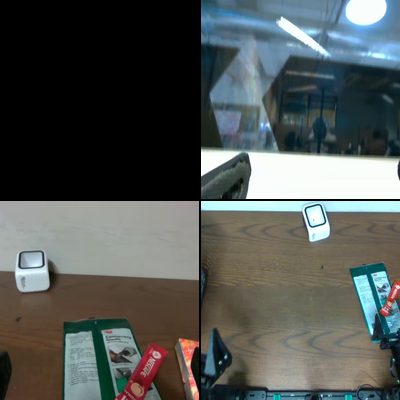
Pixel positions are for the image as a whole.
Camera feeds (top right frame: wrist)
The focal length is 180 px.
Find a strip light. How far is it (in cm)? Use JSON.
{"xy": [303, 36], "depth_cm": 73.4}
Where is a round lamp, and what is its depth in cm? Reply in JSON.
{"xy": [366, 10], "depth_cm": 79.1}
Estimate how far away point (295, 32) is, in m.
0.730
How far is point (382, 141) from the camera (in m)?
0.748
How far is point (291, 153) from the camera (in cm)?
69.2
